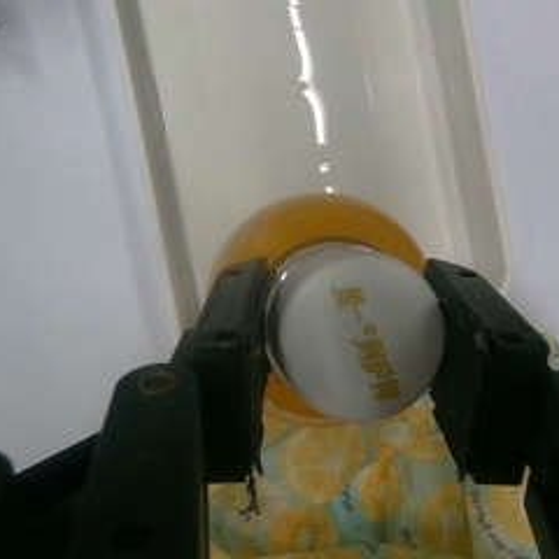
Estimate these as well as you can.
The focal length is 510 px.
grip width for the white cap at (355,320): 3 centimeters
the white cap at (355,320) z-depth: 9 centimeters
